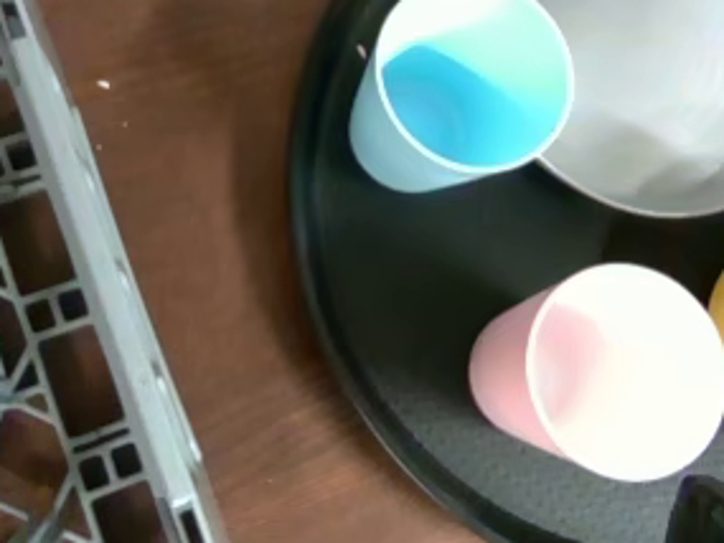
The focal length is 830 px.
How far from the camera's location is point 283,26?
1.272ft

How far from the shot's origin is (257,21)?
38.5cm

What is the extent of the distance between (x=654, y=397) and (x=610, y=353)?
0.028m

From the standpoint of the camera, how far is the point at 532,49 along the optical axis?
12.82 inches

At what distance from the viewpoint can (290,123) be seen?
15.01 inches

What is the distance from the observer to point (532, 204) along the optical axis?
402 mm

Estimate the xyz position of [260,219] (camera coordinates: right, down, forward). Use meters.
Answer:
(-0.047, -0.024, 0.372)

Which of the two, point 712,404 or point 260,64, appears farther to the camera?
point 260,64

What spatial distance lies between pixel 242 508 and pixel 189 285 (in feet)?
0.324

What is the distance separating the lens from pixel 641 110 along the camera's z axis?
421mm

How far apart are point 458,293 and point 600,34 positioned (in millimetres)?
153

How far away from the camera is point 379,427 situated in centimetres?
34.7

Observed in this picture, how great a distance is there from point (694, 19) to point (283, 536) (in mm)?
326

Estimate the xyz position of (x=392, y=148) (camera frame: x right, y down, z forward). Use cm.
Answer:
(1.1, -4.8, 32.1)

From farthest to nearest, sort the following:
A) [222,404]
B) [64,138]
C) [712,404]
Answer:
[222,404]
[712,404]
[64,138]

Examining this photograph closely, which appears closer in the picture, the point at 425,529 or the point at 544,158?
the point at 425,529

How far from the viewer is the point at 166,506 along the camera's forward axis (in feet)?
0.832

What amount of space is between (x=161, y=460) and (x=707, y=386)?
199 mm

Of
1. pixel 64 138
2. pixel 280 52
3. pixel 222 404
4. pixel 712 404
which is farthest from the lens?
pixel 280 52

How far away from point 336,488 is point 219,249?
0.382 feet

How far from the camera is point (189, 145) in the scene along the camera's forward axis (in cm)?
36.9

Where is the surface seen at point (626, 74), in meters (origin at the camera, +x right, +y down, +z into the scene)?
(0.130, -0.098, 0.422)
